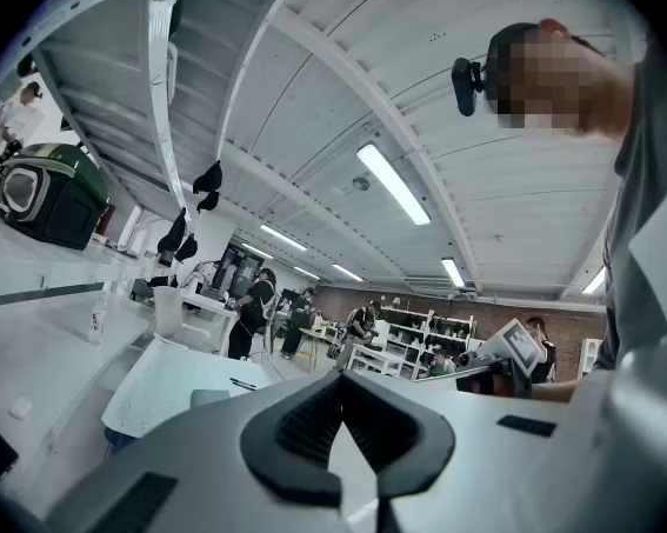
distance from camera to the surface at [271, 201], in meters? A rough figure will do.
3.4 m.
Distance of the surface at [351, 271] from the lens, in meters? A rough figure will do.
4.8 m.
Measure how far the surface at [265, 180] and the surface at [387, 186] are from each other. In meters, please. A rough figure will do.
1.9 m.
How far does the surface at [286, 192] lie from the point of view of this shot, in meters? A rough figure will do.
2.7 m.
